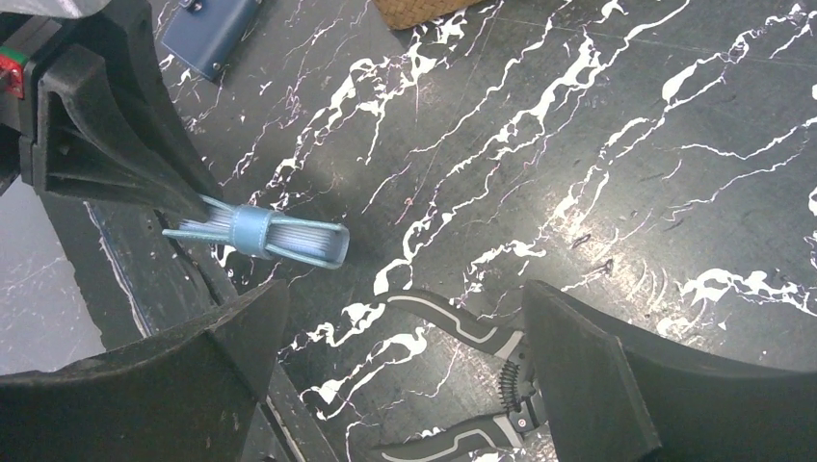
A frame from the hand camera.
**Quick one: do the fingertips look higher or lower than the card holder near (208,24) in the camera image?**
The fingertips are lower in the camera image.

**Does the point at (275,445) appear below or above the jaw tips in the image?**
In the image, the point at (275,445) is below the jaw tips.

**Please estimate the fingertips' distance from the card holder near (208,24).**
The fingertips are 36.8 cm from the card holder.

